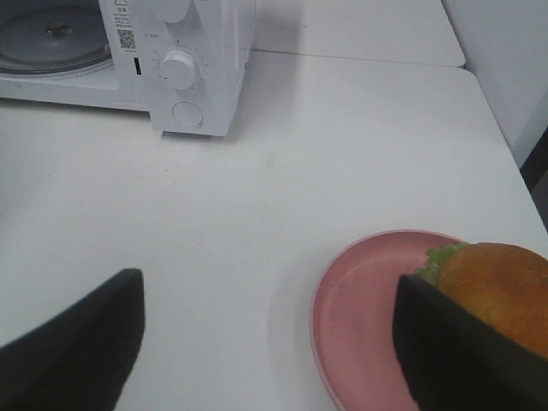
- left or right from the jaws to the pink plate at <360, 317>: right
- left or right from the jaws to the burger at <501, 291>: right
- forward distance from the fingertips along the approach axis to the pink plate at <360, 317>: 20.7 cm
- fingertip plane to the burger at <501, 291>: 14.1 cm
